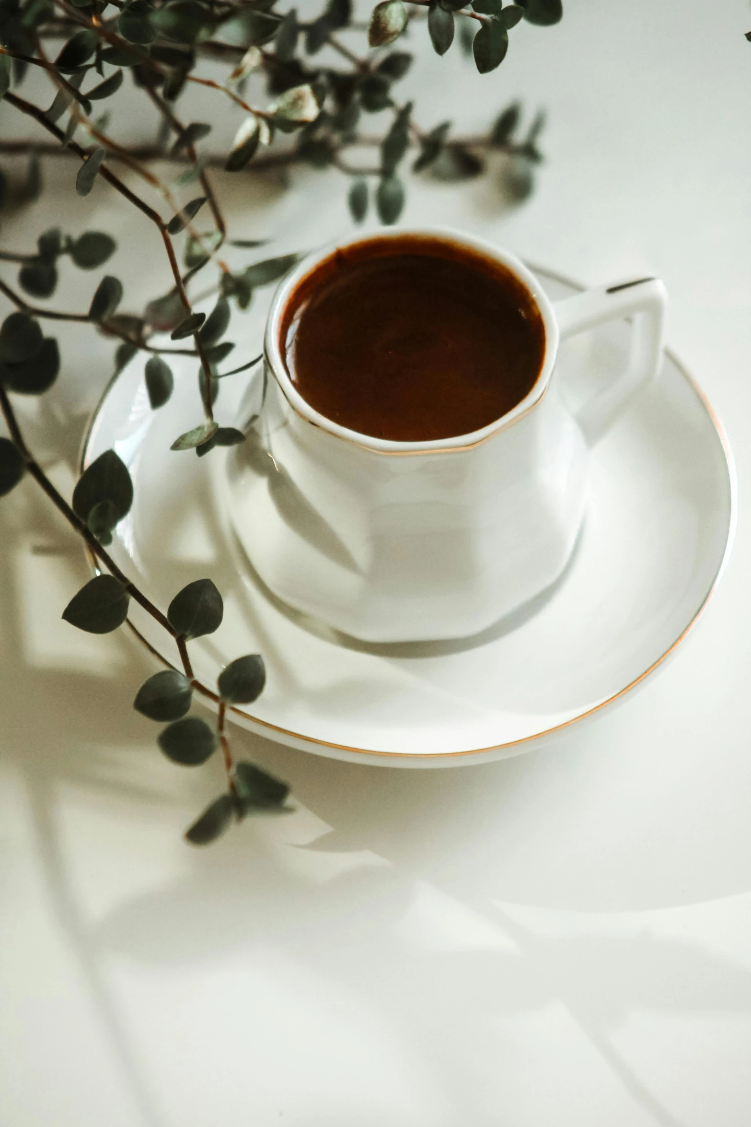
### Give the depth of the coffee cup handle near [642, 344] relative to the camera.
Around 29.2 cm

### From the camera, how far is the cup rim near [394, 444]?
Around 25.9 cm

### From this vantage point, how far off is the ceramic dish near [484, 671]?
Around 28.9 cm

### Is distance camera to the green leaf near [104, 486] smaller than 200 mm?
No

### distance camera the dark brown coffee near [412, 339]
Around 28.8 cm

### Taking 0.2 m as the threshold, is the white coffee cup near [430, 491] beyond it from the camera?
Yes

